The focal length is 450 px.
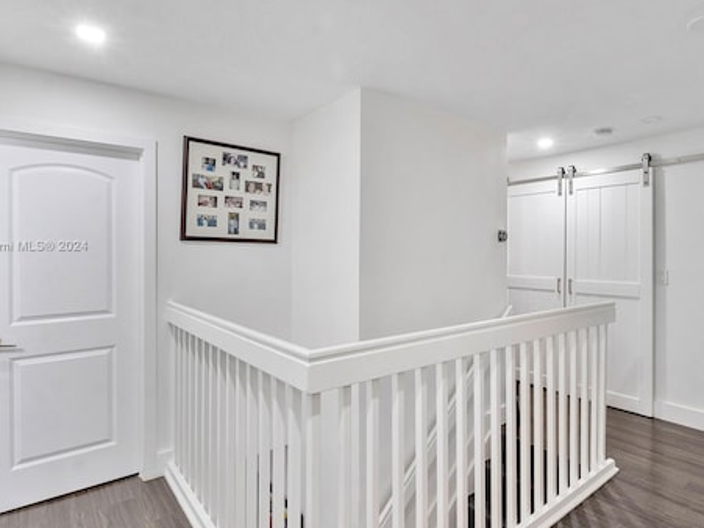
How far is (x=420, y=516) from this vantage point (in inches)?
65.3

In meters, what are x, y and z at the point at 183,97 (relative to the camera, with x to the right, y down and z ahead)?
(-1.03, -1.03, 2.81)

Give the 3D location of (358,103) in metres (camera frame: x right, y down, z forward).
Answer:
(0.04, -0.93, 2.56)

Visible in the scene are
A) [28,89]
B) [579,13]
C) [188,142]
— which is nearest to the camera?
[579,13]

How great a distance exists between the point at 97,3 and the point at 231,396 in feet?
5.39

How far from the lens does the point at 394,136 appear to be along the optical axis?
8.83 feet

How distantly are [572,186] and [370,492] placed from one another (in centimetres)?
347

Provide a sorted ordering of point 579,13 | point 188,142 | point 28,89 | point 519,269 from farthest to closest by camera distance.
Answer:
point 519,269
point 188,142
point 28,89
point 579,13

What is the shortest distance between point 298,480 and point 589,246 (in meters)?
3.42

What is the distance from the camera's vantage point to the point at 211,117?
9.66 feet

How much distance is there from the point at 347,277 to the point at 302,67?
46.4 inches

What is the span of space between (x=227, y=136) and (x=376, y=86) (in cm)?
109

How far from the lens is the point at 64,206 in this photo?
8.39ft

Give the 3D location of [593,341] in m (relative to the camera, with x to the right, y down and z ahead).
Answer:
(1.38, 0.44, 2.44)

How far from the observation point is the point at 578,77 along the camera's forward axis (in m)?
2.31

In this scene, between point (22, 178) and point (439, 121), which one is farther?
point (439, 121)

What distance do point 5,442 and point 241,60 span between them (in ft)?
7.45

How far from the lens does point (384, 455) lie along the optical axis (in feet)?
9.12

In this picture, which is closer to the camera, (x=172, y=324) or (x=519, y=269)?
(x=172, y=324)

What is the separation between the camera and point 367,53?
83.7 inches

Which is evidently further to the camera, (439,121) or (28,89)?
(439,121)

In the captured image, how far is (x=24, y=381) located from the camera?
248 cm

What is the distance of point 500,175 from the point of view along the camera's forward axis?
3375 mm
